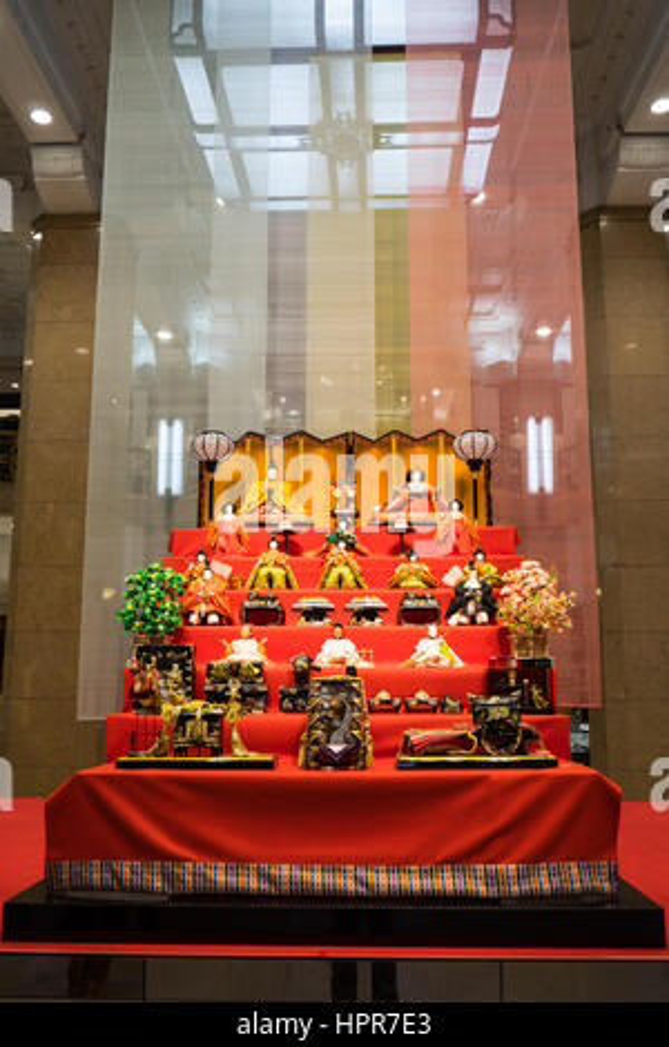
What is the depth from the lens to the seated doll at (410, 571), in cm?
474.6
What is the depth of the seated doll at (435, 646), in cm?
382.2
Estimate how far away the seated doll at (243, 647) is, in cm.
379.6
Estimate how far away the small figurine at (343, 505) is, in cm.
662.1
